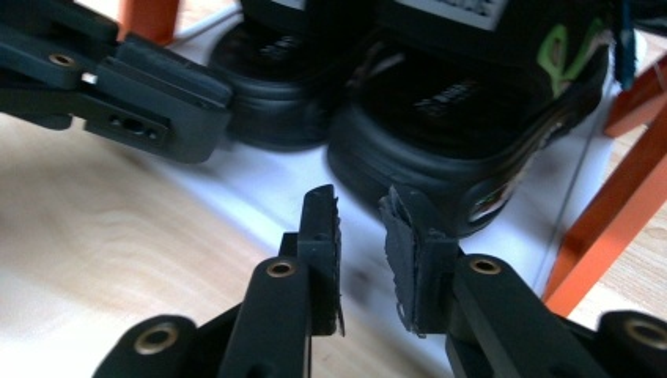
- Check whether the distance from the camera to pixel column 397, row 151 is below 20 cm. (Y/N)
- Y.
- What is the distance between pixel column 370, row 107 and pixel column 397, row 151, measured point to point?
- About 2.1 cm.
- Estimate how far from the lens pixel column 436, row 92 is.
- About 12.9 cm.
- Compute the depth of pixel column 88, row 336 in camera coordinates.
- About 11.9 cm.
